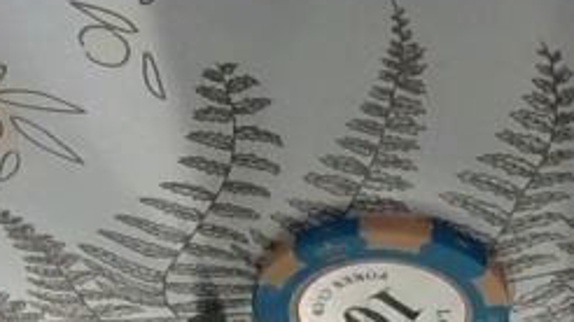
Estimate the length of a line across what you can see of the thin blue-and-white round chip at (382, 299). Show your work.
True span: about 3.8 cm
Endpoints: (255, 299), (507, 299)
Span in the image = 507 - 255 = 252 px
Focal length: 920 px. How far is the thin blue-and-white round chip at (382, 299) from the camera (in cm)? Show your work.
Depth = focal length * true span / span in the image = 920 * 3.8 / 252 = 13.9 cm
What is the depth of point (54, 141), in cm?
11.9
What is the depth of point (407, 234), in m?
0.129
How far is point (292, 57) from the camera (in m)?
0.109
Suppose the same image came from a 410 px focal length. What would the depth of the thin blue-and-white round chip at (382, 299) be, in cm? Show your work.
Depth = focal length * true span / span in the image = 410 * 3.8 / 252 = 6.2 cm
